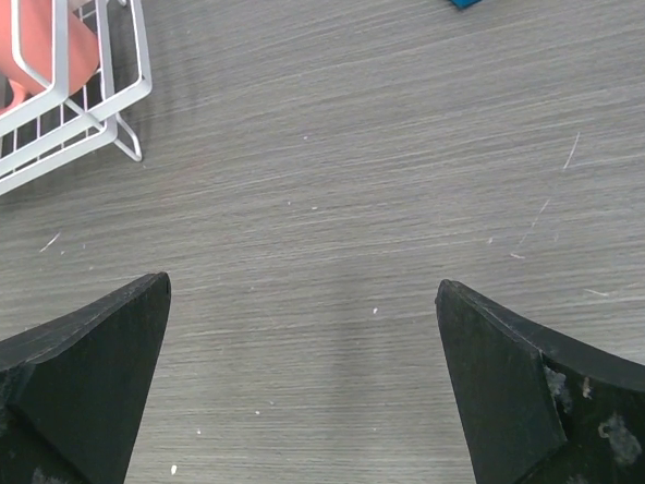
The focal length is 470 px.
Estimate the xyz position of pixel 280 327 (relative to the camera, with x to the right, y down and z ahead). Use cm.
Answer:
(-2.9, 5.9, 32.8)

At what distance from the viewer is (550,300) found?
0.283 m

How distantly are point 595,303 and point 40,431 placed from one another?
0.932 feet

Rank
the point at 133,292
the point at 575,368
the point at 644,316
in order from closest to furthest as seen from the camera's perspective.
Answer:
the point at 575,368
the point at 133,292
the point at 644,316

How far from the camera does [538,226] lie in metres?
0.300

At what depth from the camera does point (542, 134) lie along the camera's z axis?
321 mm

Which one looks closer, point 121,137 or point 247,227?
point 247,227

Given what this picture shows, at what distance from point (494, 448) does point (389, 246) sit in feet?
0.732

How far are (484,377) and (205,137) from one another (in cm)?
35.5

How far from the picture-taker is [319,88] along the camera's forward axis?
1.287ft

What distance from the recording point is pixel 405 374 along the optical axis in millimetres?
293

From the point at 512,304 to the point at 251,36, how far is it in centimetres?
33.2

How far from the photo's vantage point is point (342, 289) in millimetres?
324

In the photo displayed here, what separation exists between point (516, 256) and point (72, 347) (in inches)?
10.60

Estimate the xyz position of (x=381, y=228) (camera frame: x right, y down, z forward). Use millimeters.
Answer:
(41, -10, 332)

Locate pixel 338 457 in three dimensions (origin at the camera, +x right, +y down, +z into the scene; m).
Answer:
(0.009, 0.131, 0.287)

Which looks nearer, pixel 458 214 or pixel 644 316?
pixel 644 316

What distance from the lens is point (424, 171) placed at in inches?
13.27

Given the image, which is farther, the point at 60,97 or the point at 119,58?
the point at 119,58

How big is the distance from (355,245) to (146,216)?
0.189 m

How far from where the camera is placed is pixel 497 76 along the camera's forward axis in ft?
1.137

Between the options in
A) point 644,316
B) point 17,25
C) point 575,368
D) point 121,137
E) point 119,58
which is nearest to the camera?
point 575,368

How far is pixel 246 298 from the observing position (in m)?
0.344
